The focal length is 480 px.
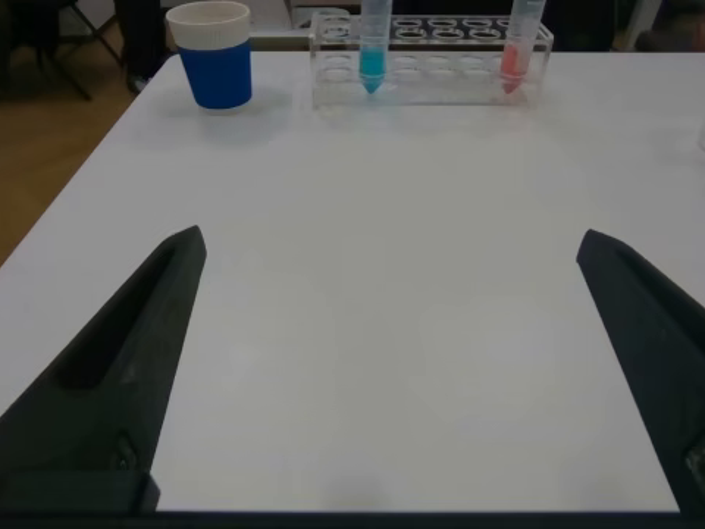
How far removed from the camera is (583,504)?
0.684 feet

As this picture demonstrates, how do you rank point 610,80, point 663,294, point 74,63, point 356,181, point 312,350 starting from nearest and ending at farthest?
1. point 663,294
2. point 312,350
3. point 356,181
4. point 610,80
5. point 74,63

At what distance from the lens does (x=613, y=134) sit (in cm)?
45.6

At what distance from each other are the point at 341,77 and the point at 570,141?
9.46 inches

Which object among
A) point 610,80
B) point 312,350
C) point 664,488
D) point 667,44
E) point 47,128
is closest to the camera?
point 664,488

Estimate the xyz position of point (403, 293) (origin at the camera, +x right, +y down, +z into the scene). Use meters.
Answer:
(0.032, 0.018, 0.303)

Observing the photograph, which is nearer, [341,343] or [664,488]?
[664,488]

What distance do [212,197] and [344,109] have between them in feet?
0.613

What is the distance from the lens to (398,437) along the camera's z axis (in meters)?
0.233

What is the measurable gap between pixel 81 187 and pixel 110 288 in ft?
0.436

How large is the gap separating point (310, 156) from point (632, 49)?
1633mm

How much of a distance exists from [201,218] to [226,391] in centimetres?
15.6

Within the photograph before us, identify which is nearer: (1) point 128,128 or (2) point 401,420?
(2) point 401,420

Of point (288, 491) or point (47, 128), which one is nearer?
point (288, 491)

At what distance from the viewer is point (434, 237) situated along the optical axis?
0.344 m

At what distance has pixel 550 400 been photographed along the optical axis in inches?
9.72

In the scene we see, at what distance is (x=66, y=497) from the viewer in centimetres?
6.4

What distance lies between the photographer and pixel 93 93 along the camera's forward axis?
2204mm

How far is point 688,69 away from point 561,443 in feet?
1.866

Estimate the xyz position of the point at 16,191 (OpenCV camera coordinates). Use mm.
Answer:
(-1161, -252, 1630)

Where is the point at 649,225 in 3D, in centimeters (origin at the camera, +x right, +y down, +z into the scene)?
(22.5, -2.9, 35.4)

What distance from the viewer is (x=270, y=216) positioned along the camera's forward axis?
0.361 m

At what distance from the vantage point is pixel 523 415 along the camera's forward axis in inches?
9.49
